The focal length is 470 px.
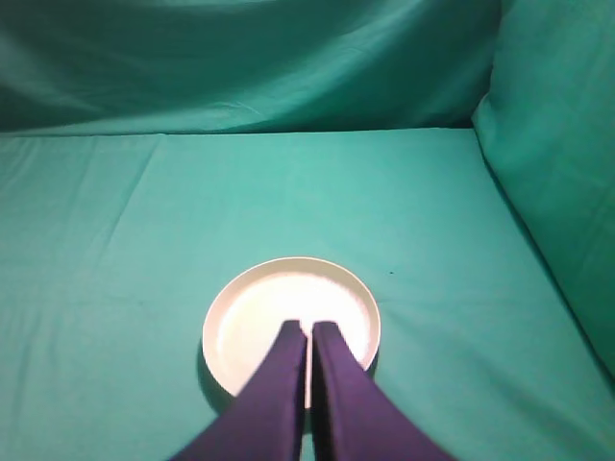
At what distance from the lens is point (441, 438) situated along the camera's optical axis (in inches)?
16.54

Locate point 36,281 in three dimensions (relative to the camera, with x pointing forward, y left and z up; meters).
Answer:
(0.596, 0.343, -0.086)

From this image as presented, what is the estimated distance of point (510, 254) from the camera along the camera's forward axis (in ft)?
1.86

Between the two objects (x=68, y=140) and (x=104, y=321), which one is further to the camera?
(x=68, y=140)

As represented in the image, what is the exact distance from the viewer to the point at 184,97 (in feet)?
2.69

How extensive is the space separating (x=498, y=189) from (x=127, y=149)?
602 mm

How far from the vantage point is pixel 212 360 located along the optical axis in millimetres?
477

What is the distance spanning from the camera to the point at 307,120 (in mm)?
815

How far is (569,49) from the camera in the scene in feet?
1.60

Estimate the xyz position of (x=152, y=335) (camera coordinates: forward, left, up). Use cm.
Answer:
(52.3, 17.4, -13.5)

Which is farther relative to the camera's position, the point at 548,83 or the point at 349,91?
the point at 349,91

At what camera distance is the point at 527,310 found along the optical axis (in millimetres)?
509

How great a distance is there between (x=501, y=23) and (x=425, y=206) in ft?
0.93

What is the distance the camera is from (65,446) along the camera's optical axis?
0.43m

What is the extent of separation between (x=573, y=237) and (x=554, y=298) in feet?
0.24

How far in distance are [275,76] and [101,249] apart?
38.0cm

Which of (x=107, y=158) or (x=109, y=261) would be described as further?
(x=107, y=158)

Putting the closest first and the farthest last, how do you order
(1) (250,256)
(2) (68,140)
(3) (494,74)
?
(1) (250,256), (3) (494,74), (2) (68,140)

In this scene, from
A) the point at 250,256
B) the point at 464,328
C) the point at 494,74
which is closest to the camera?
the point at 464,328

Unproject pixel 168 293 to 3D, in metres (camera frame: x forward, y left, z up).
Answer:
(0.567, 0.169, -0.096)

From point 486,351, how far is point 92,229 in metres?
0.53

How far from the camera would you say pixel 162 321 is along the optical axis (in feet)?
1.76

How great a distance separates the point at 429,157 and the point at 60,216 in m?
0.55
